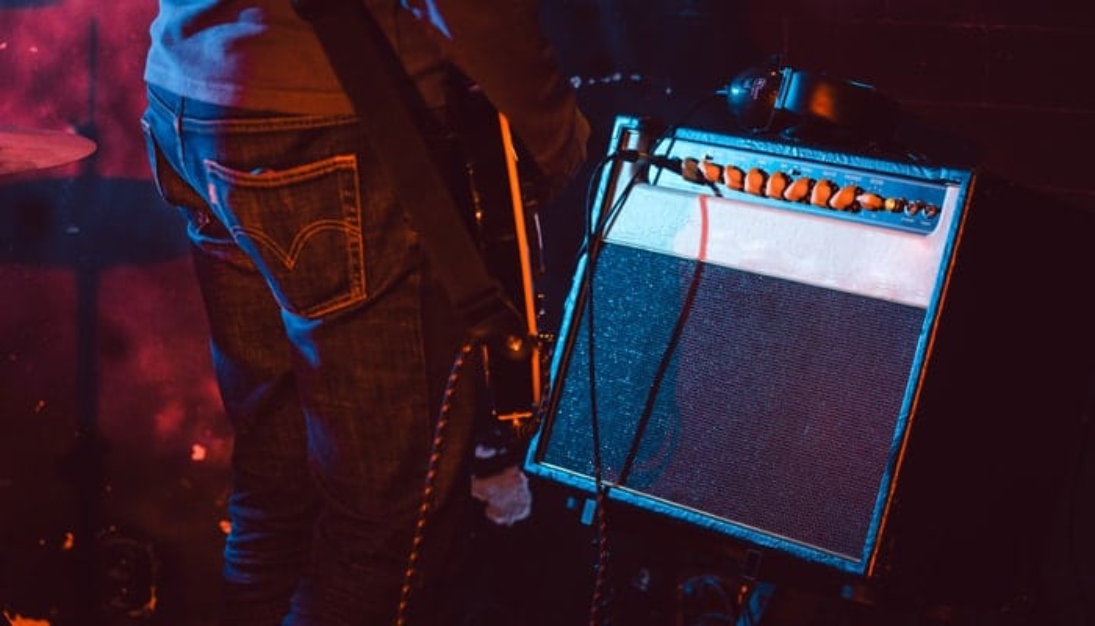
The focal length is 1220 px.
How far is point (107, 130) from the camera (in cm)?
203.1
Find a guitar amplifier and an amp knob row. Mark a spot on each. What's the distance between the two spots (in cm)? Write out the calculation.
Guitar amplifier: at (784, 348), depth ≈ 153.0 cm
Amp knob row: at (798, 190), depth ≈ 150.7 cm
Offset in the image plane ≈ 19.7 cm
Depth offset = 153.0 − 150.7 = 2.3 cm
Distance = √(offset in the image plane² + depth offset²) = √(19.7² + 2.3²) = 19.8 cm
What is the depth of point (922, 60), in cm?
184.4
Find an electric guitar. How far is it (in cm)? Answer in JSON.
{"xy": [504, 246], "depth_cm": 140.7}
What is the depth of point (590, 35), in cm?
202.3
